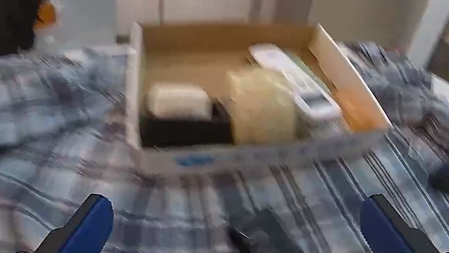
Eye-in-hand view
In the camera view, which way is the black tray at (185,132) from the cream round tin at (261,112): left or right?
Left
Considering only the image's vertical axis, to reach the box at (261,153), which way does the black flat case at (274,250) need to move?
Up
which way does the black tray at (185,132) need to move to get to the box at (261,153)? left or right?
Right
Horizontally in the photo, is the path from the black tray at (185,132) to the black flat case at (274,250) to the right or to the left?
Right
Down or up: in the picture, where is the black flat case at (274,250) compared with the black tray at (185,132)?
Down
